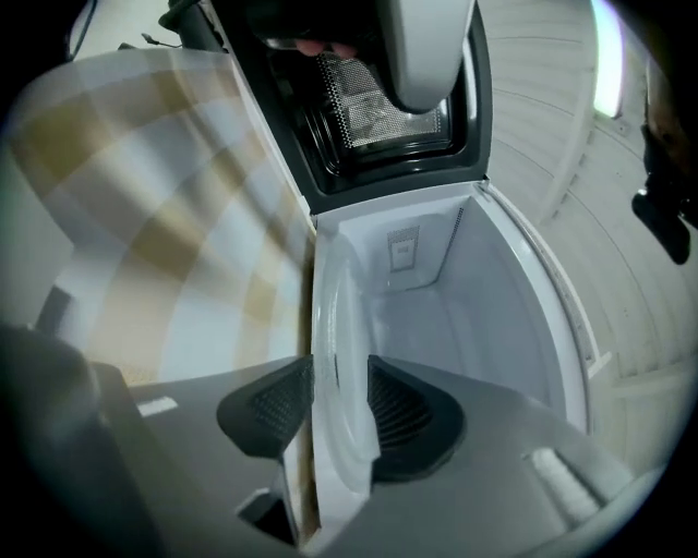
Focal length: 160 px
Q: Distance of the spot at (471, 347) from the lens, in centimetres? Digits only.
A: 24.5
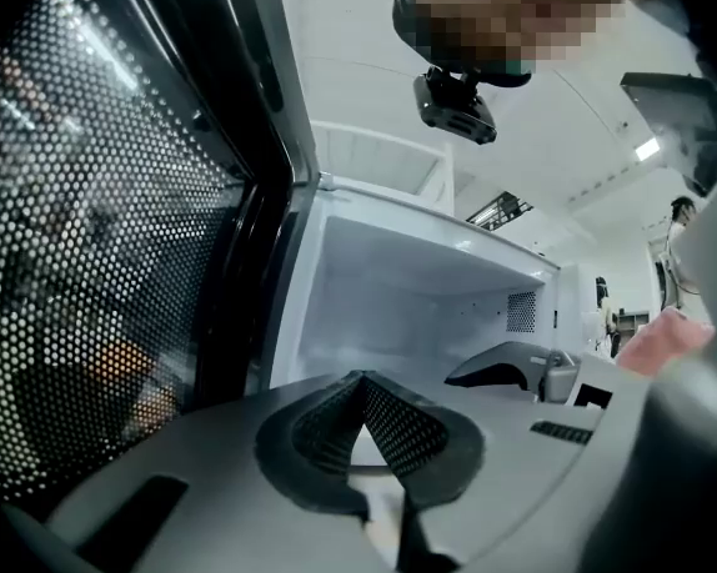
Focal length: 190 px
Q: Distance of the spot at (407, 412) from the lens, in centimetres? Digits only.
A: 6.9
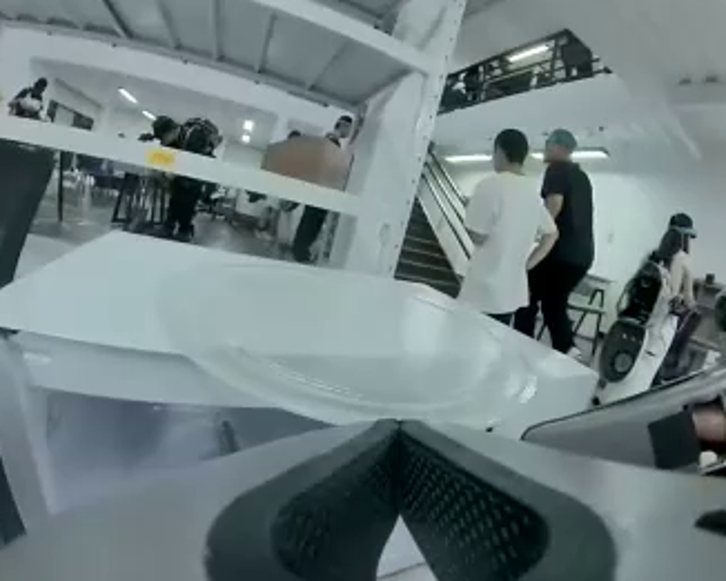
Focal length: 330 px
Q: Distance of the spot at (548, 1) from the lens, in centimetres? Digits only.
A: 141.4
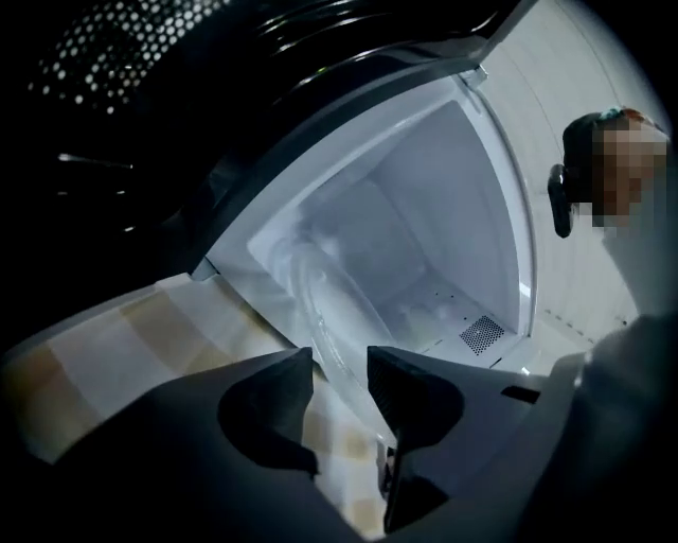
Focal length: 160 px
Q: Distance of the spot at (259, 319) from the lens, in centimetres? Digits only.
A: 12.5
